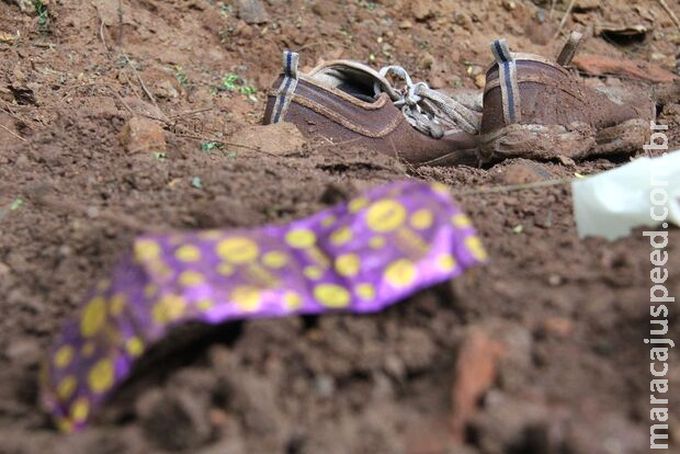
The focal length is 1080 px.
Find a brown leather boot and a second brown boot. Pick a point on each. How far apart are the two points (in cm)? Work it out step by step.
Brown leather boot: pixel (375, 113), depth ≈ 102.7 cm
Second brown boot: pixel (556, 111), depth ≈ 102.6 cm
Offset in the image plane ≈ 17.2 cm
Depth offset = 102.7 - 102.6 = 0.1 cm
Total distance = sqrt(offset in the image plane^2 + depth offset^2) = sqrt(17.2^2 + 0.1^2) = 17.2 cm
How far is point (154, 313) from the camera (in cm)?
61.2
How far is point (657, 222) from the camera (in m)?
0.737
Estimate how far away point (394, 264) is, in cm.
64.1
